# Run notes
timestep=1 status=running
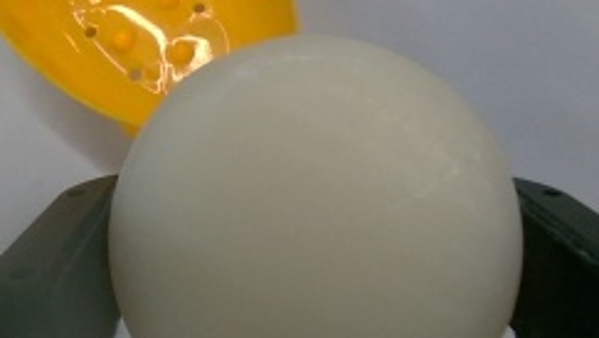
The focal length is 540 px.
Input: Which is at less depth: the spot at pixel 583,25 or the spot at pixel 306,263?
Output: The spot at pixel 306,263
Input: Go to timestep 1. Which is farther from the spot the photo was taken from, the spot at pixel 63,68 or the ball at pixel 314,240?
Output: The spot at pixel 63,68
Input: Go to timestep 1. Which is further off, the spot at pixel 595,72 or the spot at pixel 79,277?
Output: The spot at pixel 595,72
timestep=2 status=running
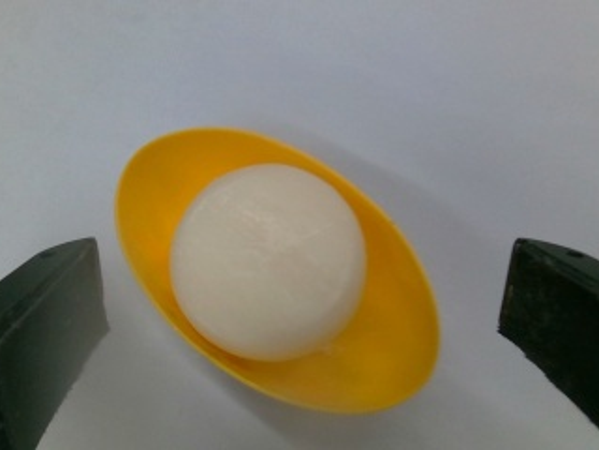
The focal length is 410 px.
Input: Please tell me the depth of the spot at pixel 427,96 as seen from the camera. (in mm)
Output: 220 mm
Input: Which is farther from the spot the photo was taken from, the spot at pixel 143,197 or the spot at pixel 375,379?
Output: The spot at pixel 143,197
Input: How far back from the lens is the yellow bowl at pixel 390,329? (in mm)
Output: 138 mm
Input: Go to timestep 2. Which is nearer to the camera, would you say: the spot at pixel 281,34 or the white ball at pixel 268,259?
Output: The white ball at pixel 268,259
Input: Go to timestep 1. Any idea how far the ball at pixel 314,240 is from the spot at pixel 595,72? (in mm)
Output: 167 mm
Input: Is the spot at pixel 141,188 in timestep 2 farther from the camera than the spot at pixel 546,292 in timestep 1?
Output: Yes
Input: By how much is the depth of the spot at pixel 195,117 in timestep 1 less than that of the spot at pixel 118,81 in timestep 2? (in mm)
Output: 173 mm
